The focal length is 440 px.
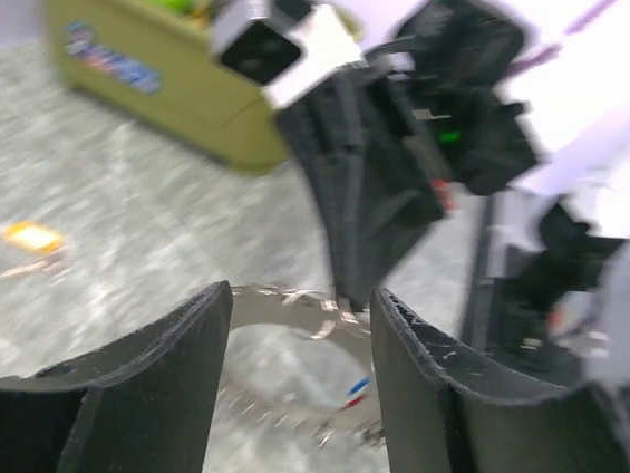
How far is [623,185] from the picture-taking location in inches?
16.44

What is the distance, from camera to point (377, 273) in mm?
216

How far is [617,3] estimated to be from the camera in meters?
0.30

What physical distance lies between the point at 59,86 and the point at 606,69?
616 millimetres

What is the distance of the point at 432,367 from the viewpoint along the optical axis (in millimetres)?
80

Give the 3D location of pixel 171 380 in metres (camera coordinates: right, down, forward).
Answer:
(-0.029, 0.029, 0.088)

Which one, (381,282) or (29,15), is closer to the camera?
(381,282)

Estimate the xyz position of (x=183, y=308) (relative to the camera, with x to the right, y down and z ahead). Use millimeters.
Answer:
(-36, 20, 118)

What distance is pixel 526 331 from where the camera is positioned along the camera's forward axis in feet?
1.65

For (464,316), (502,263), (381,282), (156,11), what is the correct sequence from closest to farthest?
(381,282)
(156,11)
(464,316)
(502,263)

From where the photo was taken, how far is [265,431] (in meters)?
0.34

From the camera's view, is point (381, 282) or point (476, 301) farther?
point (476, 301)

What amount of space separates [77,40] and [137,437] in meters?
0.56

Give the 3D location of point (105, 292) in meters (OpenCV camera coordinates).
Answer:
(-0.188, 0.050, 0.389)

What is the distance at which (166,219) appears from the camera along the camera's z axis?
0.47m

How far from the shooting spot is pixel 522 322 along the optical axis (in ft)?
1.68

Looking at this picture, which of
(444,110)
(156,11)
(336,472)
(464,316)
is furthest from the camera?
(464,316)

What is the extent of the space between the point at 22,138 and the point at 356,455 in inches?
19.18

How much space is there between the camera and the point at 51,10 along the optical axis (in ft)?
1.61

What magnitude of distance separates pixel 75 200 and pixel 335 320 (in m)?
0.37

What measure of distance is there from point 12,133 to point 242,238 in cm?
28.9

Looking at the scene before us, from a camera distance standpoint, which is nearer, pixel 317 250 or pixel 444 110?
pixel 444 110

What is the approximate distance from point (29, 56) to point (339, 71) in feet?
1.93
